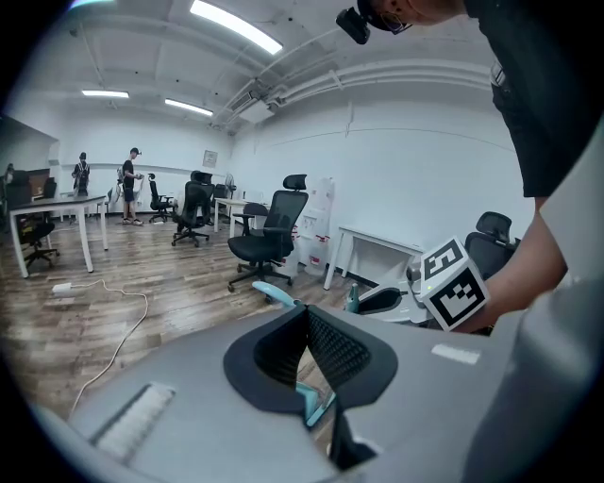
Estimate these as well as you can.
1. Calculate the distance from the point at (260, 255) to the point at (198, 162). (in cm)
461.5 cm
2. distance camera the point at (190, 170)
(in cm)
345.8 cm
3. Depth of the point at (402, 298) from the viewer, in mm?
174 mm
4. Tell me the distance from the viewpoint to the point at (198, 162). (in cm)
356.7 cm
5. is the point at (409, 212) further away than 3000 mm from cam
nope
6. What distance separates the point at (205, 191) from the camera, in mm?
1819 mm
